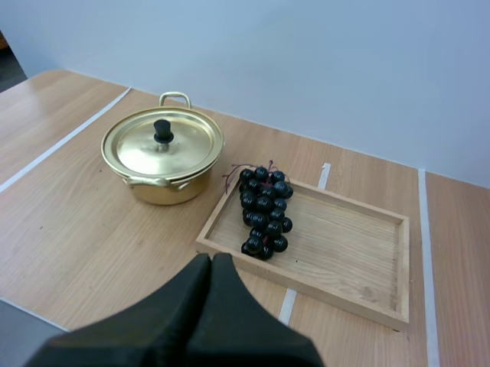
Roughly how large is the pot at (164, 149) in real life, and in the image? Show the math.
Physical span ~ 16.5 cm
Edges: (134, 113), (202, 190)
Span in pixels = sqrt((202 - 134)**2 + (190 - 113)**2) = 103 px
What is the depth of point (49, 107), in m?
0.584
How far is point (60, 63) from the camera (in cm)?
68.4
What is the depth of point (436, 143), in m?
0.494
